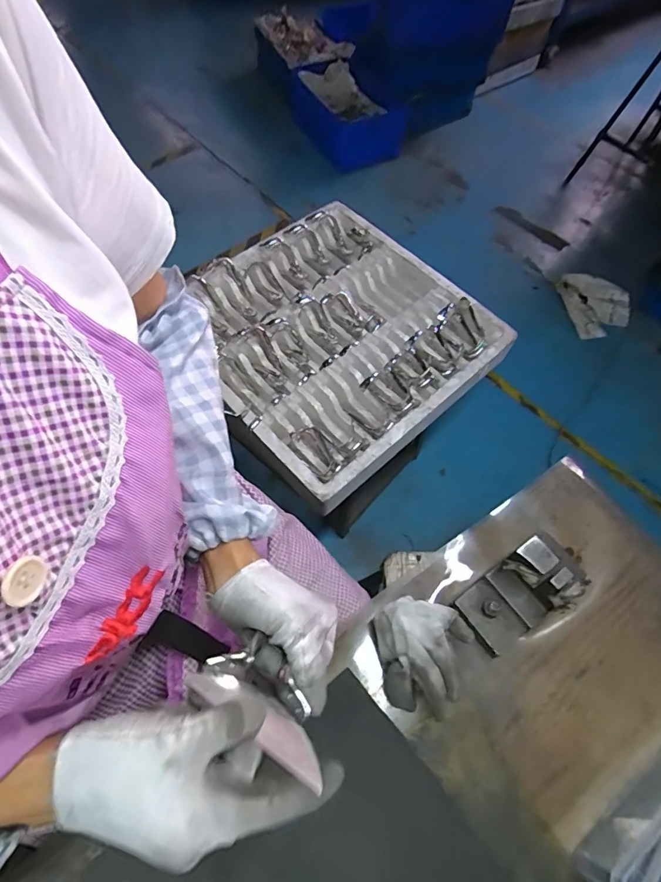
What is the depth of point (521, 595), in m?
0.413
